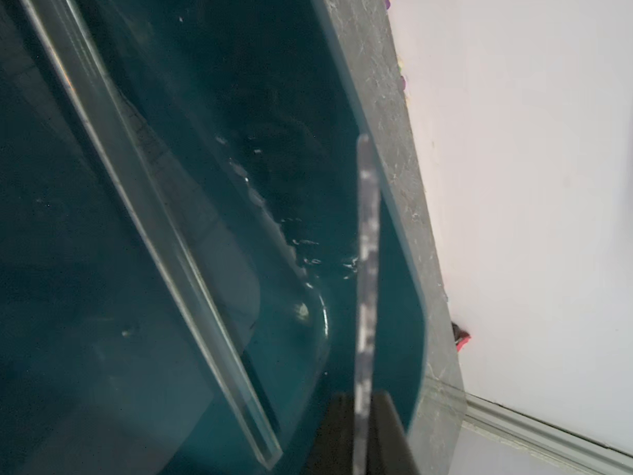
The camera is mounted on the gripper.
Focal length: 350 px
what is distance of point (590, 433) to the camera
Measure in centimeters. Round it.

48

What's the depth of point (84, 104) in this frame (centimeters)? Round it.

11

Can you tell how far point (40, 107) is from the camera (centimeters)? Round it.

10

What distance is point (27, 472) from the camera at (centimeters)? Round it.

12

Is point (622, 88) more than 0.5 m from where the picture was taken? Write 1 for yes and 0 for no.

0

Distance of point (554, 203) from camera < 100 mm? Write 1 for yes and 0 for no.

0

